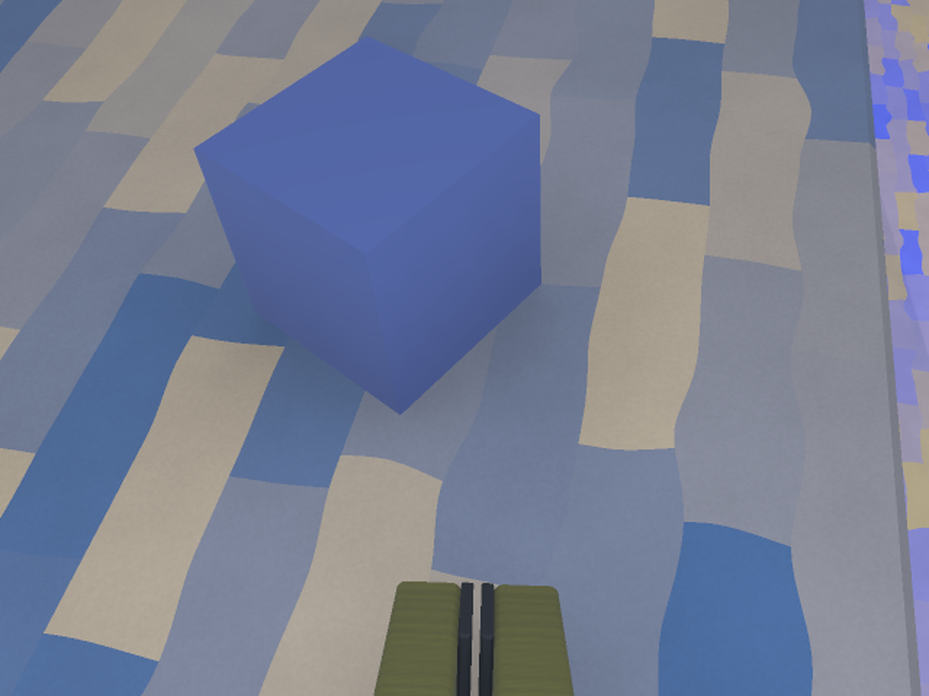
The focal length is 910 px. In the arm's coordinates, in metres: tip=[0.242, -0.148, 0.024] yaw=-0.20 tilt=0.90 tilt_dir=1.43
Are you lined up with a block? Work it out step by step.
Block: at (382, 215)
Where the gripper would land if lowered straight down: (479, 658)
Error right in the picture ~ -0.013 m
Error up in the picture ~ 0.051 m
Picture right, in the arm's axes = (cos(yaw), sin(yaw)) = (cos(-0.20), sin(-0.20)) = (0.980, -0.199)
Picture up, in the arm's axes = (-sin(yaw), cos(yaw)) = (0.199, 0.980)
Move = error right * picture right + error up * picture up = -0.013 * (0.980, -0.199) + 0.051 * (0.199, 0.980) = (-0.003, 0.053) m
Goal = tip + move = (0.242, -0.148) + (-0.003, 0.053) = (0.239, -0.095) m
Distance to move = sqrt((-0.003)**2 + 0.053**2) = 0.053 m
Lined up (within 0.02 m)? 0.053 >= 0.02, so no
